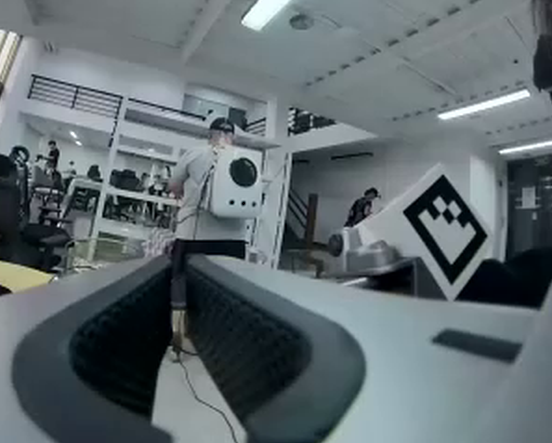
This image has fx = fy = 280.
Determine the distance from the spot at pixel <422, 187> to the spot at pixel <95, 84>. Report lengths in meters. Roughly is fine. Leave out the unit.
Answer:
5.9
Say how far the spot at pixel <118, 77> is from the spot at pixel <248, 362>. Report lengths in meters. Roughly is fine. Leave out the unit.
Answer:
6.0
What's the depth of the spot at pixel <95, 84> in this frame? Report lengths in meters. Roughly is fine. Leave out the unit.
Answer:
4.2
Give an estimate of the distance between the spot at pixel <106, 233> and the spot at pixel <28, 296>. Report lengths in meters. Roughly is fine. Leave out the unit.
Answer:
2.8
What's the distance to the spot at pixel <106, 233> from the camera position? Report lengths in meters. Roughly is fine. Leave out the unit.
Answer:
2.4
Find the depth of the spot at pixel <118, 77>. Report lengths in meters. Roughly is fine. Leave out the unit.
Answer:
4.4
